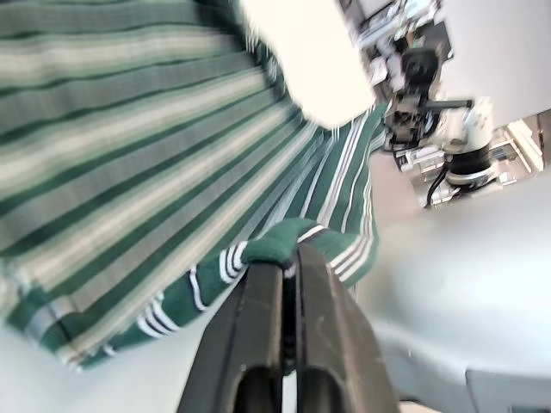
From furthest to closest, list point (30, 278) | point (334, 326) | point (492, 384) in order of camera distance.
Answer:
1. point (492, 384)
2. point (30, 278)
3. point (334, 326)

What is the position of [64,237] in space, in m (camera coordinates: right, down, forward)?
(-0.098, 0.006, 0.117)

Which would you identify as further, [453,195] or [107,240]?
[453,195]

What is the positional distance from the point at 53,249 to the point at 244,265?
90mm

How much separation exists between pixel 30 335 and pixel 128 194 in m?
0.075

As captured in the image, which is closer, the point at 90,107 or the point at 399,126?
the point at 90,107

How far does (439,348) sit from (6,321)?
0.841ft

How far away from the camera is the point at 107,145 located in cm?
13.9

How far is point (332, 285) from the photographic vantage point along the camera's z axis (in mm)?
69

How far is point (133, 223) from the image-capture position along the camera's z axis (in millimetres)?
141

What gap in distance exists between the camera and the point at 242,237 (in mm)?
195

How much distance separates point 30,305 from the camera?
0.104m

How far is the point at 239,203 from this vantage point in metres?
0.205

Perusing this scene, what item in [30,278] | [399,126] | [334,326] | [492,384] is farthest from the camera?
[399,126]

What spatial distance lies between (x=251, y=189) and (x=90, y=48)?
5.11 inches

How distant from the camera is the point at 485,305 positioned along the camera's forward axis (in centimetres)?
20.1

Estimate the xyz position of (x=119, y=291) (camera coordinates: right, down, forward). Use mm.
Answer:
(-80, 33, 128)

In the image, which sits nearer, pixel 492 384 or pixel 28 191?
pixel 28 191

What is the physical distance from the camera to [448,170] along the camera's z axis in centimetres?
41.1

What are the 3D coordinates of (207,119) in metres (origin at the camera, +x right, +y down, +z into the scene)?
(-0.059, -0.084, 0.209)

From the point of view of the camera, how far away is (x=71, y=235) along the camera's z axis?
11.9 cm

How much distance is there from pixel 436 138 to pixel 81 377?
1.400 ft

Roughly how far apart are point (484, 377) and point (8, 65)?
13.18 inches
